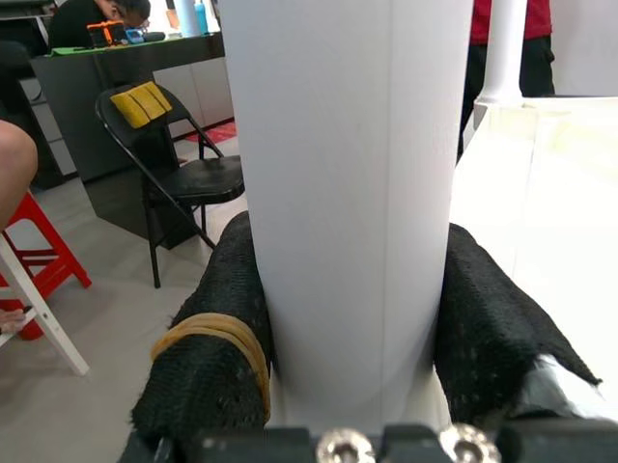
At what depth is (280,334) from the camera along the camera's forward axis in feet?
0.23

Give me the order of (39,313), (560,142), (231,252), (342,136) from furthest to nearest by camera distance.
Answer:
(39,313) > (560,142) > (231,252) > (342,136)

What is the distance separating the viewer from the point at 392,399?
0.07m

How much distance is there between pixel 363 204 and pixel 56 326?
1.39 meters

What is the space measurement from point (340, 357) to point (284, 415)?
0.03m

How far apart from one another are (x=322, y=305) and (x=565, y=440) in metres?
0.04

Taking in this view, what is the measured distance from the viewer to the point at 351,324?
0.207 feet

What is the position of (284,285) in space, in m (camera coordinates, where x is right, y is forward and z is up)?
(-0.005, 0.064, -0.010)

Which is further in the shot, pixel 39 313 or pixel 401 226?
pixel 39 313

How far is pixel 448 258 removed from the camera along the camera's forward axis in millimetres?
72

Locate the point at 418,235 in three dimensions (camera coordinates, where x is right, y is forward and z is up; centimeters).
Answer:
(1.6, 6.0, -0.1)

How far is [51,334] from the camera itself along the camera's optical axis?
1.16m

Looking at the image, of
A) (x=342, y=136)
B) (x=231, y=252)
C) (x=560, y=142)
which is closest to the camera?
(x=342, y=136)

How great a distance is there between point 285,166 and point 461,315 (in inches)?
1.46

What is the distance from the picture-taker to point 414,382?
2.90 inches

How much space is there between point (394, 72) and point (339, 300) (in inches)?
1.36

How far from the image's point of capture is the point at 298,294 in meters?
0.06

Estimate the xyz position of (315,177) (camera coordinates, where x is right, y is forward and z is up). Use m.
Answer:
(0.000, 0.055, 0.007)

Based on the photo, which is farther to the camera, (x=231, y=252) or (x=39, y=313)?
(x=39, y=313)

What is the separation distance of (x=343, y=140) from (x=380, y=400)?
49 millimetres

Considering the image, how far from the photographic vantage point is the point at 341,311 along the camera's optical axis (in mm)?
62

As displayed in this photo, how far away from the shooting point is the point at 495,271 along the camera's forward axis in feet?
0.22
